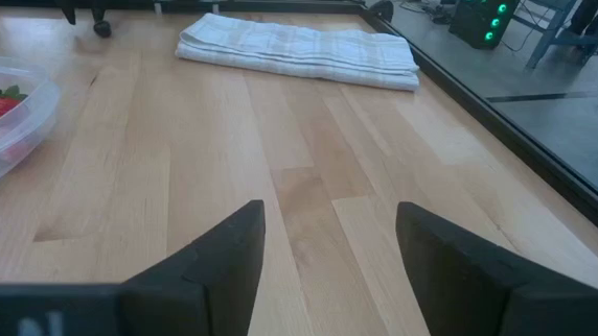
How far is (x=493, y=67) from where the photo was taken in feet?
9.152

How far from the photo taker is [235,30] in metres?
0.544

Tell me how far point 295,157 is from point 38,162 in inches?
9.37

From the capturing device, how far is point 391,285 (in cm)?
24.7

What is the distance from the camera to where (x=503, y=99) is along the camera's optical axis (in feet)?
7.781

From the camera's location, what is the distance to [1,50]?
1.491ft

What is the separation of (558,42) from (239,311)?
12.547 ft

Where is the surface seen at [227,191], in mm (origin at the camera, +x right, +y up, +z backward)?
(-64, -21, -300)

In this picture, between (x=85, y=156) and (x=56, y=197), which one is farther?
(x=85, y=156)

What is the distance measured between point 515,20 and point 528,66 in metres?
0.498

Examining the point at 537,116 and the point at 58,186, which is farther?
the point at 537,116

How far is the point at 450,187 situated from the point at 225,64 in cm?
34.2

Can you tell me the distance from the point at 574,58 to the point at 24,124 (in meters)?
4.093

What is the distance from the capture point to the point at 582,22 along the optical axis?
117.93 inches

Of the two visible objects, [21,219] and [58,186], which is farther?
[58,186]

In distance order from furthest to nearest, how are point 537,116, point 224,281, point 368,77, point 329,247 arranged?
1. point 537,116
2. point 368,77
3. point 329,247
4. point 224,281

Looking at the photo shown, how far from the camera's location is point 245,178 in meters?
0.314

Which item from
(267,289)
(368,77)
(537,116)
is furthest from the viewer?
(537,116)

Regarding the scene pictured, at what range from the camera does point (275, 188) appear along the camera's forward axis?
1.017 ft

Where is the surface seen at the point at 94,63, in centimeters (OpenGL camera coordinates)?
(-27.9, 14.3, -45.3)

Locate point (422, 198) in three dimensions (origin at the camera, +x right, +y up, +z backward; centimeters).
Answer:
(11.7, -2.9, -32.0)

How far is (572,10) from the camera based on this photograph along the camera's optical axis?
3035 millimetres

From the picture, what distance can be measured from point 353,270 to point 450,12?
3.916 m
